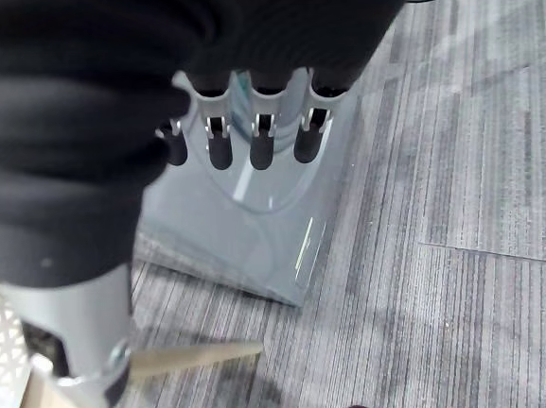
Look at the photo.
Q: In this image, which is closer: point 545,232 or point 65,207?
[A] point 545,232
[B] point 65,207
A: B
Q: the camera and point 504,40 more than 61 in apart?
[A] Yes
[B] No
A: B
Q: So how far away from us is point 222,292 in this picture?
[A] 27.4 in
[B] 17.7 in
[C] 11.4 in
A: A
Q: From this vantage point, how far off is point 474,127?
[A] 26.8 in
[B] 39.1 in
A: A
Q: Estimate how far point 545,232 lies from point 504,40 in the physical scene.
[A] 19.0 in
[B] 38.0 in
A: A
Q: How far from the camera would you say point 269,302 is?
[A] 54.3 in
[B] 115.6 in
[C] 12.0 in
[D] 25.5 in
A: D
Q: Is the separation between point 306,184 and the camera under 50 in?
[A] Yes
[B] No
A: A
